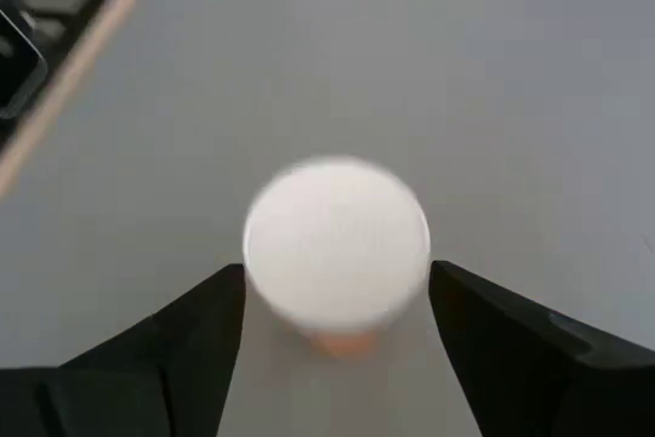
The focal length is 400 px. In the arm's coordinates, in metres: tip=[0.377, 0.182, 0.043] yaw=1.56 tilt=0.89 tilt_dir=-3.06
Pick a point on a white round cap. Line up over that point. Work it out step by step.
White round cap: pixel (335, 248)
Going straight down, the gripper lands at: (350, 286)
Error right in the picture ≈ -0.004 m
Error up in the picture ≈ 0.007 m
Picture right, in the arm's axes = (cos(yaw), sin(yaw)) = (cos(1.56), sin(1.56)) = (0.011, 1.000)
Picture up, in the arm's axes = (-sin(yaw), cos(yaw)) = (-1.000, 0.011)
Move = error right × picture right + error up × picture up = -0.004 × (0.011, 1.000) + 0.007 × (-1.000, 0.011) = (-0.007, -0.004) m
New position = tip + move = (0.377, 0.182) + (-0.007, -0.004) = (0.370, 0.178) m
Distance to move = √((-0.007)² + (-0.004)²) = 0.008 m
Lined up before the move (within 0.02 m)? 0.008 < 0.02, so yes
